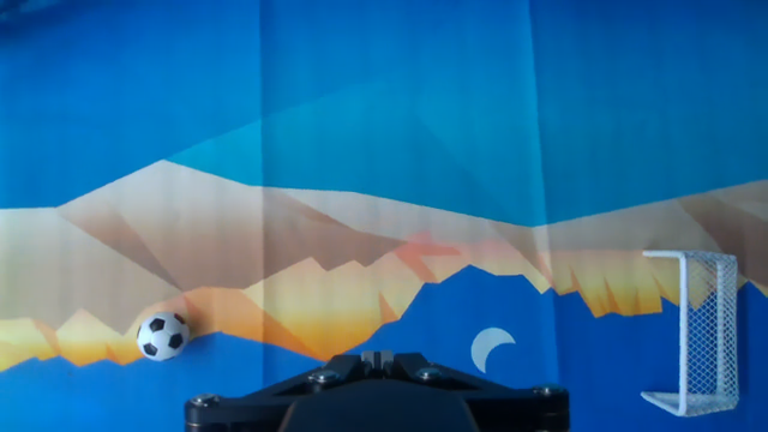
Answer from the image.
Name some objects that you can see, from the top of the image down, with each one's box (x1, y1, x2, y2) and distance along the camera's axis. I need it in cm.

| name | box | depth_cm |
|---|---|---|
| white toy soccer goal | [641, 251, 739, 416] | 43.0 |
| black and white ball | [137, 312, 190, 361] | 39.1 |

